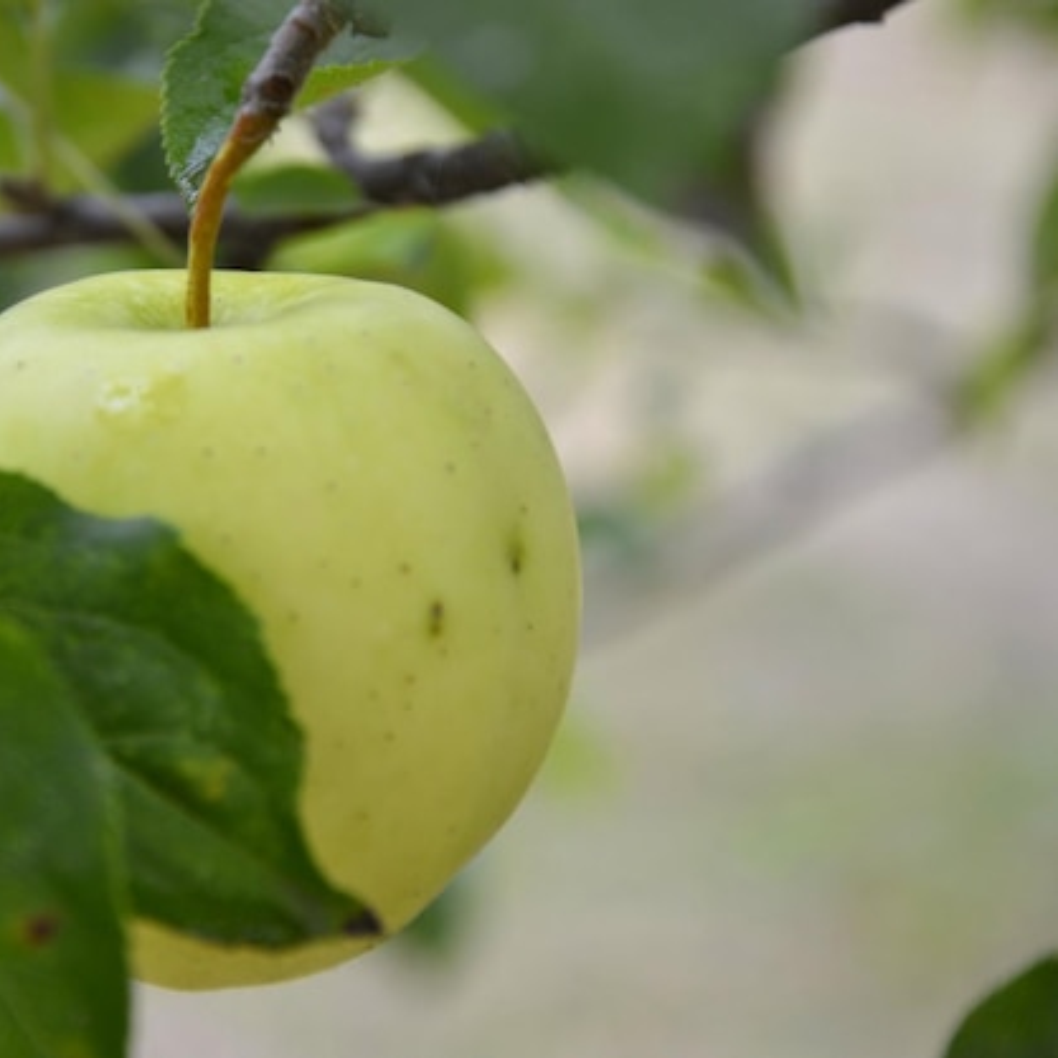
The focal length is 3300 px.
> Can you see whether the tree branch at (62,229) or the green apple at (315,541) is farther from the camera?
the tree branch
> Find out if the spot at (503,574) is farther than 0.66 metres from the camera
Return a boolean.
false
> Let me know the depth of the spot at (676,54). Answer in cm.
about 22.3 centimetres
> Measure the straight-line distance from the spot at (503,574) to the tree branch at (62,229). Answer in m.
about 0.176 metres
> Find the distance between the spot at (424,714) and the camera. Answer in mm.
about 322 millimetres
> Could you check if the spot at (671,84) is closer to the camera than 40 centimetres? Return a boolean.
true
